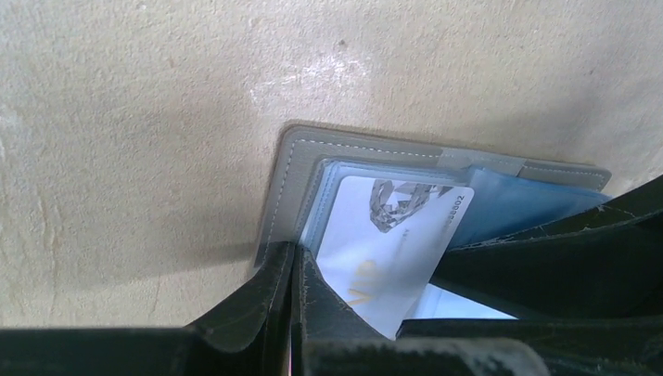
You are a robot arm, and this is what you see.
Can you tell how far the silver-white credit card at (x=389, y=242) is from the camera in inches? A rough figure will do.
6 inches
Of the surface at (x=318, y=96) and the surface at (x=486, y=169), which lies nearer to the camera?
The surface at (x=318, y=96)
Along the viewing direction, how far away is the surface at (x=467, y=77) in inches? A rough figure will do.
5 inches
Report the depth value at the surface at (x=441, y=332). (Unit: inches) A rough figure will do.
5 inches
